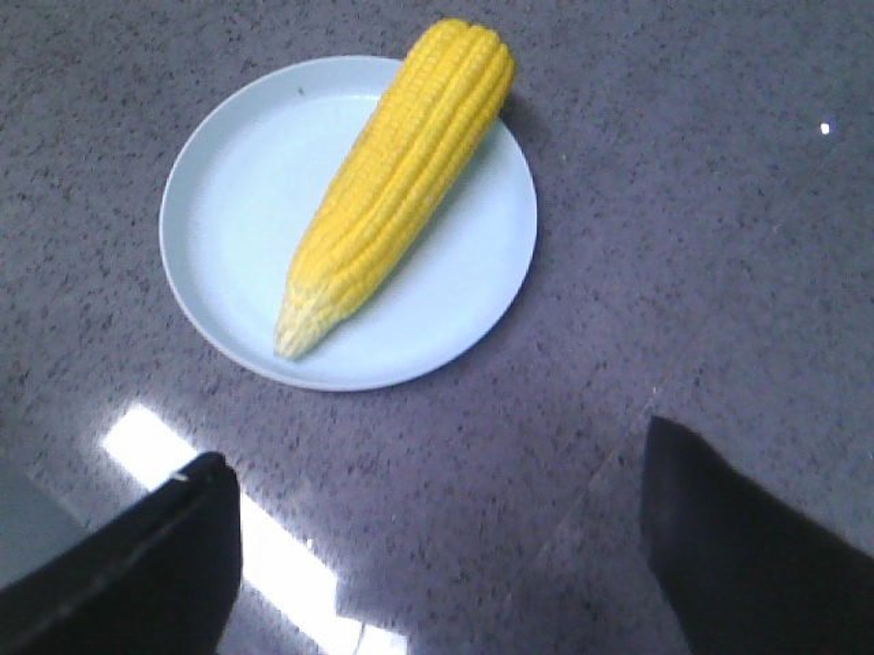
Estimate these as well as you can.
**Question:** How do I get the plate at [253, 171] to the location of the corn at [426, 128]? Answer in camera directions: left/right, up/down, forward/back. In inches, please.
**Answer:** right: 3.6 in / up: 0.3 in / back: 2.0 in

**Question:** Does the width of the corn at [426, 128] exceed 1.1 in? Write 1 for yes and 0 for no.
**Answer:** 1

